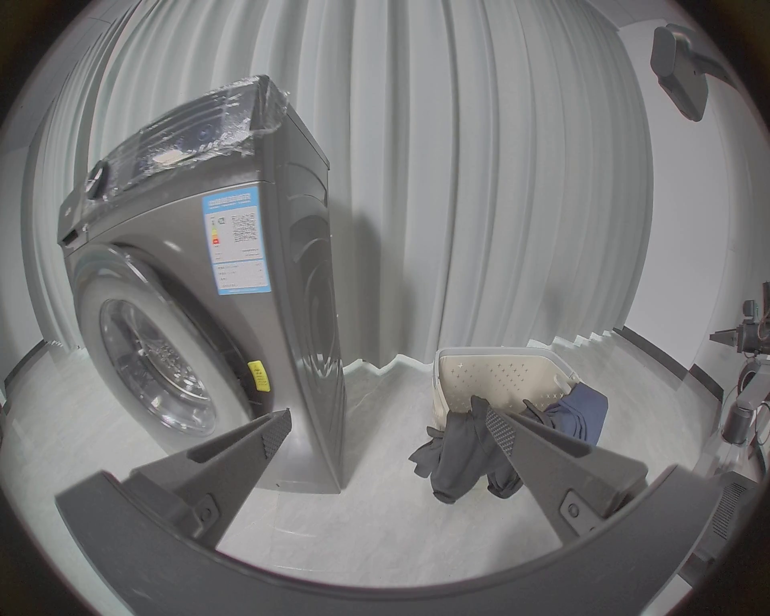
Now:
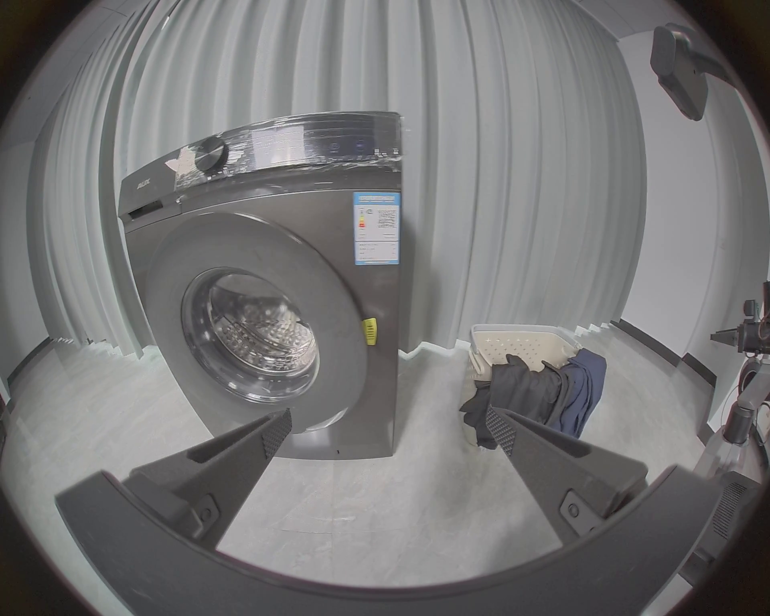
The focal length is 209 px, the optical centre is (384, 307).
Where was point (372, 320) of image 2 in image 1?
[257, 363]
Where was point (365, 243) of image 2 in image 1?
[224, 265]
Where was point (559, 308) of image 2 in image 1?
[556, 317]
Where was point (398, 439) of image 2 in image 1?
[351, 473]
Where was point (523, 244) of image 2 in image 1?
[513, 244]
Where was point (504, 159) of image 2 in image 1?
[489, 145]
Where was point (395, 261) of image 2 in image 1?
[266, 288]
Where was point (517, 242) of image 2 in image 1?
[507, 242]
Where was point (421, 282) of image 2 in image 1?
[391, 290]
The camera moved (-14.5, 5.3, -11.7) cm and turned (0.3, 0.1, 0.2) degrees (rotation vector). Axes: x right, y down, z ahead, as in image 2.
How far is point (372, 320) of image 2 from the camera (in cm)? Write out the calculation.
Same point in image 1: (257, 363)
Lens distortion: too large to triangulate
Estimated depth ≈ 36.0 cm
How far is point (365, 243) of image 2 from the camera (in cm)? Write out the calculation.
Same point in image 1: (224, 265)
Lens distortion: too large to triangulate
Estimated depth ≈ 30.7 cm
